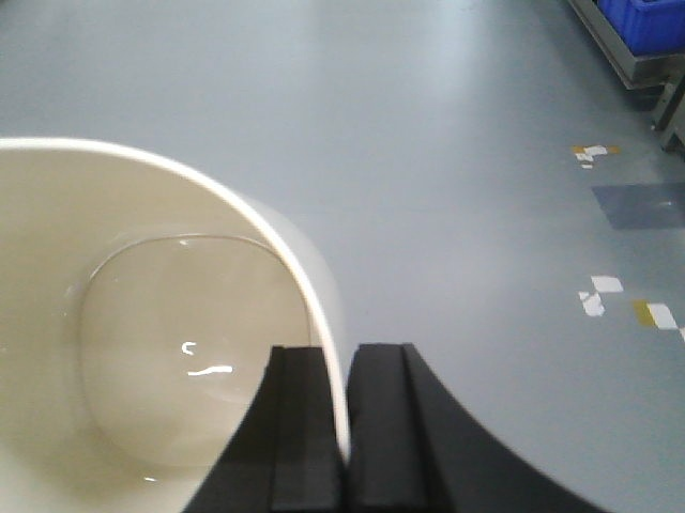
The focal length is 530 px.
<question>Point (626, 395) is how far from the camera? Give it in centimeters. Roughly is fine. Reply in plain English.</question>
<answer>From where the picture was taken, point (626, 395) is about 110 centimetres away.</answer>
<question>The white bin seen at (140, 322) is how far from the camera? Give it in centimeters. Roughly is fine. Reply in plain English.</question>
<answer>From where the picture was taken, the white bin seen at (140, 322) is about 18 centimetres away.</answer>
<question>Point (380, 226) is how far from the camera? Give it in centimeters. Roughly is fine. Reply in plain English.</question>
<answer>From where the picture was taken, point (380, 226) is about 145 centimetres away.</answer>
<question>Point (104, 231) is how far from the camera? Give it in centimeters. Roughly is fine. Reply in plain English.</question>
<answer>From where the picture was taken, point (104, 231) is about 16 centimetres away.</answer>
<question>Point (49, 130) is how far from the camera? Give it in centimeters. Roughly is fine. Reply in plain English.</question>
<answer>From where the picture was taken, point (49, 130) is about 187 centimetres away.</answer>
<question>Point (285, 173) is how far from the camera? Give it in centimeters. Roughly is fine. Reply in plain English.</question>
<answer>From where the picture was taken, point (285, 173) is about 162 centimetres away.</answer>
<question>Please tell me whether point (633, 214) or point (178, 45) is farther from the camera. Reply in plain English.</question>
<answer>Comparing point (633, 214) with point (178, 45), the object at greater depth is point (178, 45).</answer>
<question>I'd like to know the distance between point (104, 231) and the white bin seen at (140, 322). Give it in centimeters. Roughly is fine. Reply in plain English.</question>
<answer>The distance separating point (104, 231) and the white bin seen at (140, 322) is roughly 3 centimetres.</answer>
